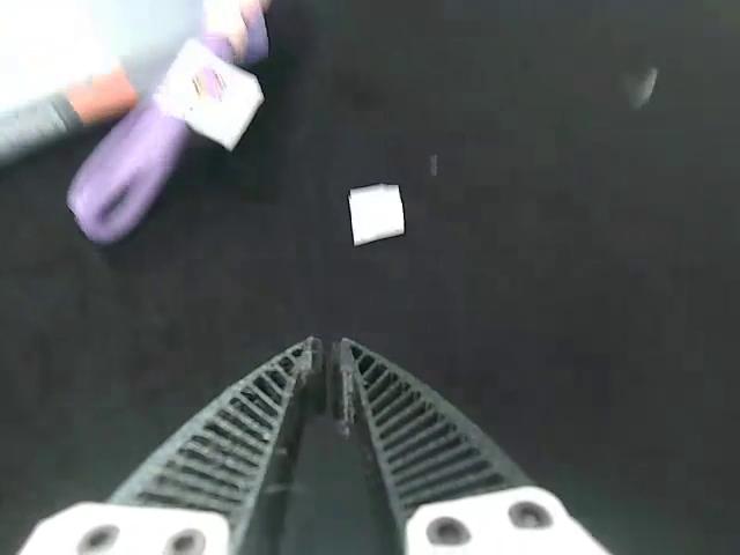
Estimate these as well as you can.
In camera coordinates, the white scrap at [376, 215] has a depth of 22.0 centimeters.
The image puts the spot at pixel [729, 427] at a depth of 21.6 centimeters.
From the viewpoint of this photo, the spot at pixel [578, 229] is 23.4 centimeters away.
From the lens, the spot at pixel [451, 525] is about 7.7 centimeters away.
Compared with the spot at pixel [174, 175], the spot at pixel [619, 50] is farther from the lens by 6.5 centimeters.
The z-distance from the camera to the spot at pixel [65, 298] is 18.8 centimeters.
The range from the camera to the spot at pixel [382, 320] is 20.6 centimeters.
